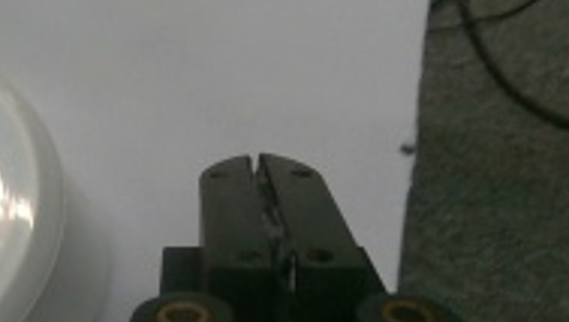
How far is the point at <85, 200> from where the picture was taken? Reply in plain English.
The photo places the point at <85, 200> at a depth of 170 mm.
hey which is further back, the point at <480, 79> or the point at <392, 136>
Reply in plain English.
In this photo, of the point at <480, 79> and the point at <392, 136>, the more distant one is the point at <480, 79>.
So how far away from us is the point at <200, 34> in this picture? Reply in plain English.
The distance between the lens and the point at <200, 34> is 188 mm.
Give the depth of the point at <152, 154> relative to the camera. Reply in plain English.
Relative to the camera, the point at <152, 154> sits at a depth of 175 mm.
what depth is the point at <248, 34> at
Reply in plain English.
Seen from the camera, the point at <248, 34> lies at a depth of 188 mm.
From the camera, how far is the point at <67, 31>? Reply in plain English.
Seen from the camera, the point at <67, 31> lies at a depth of 187 mm.
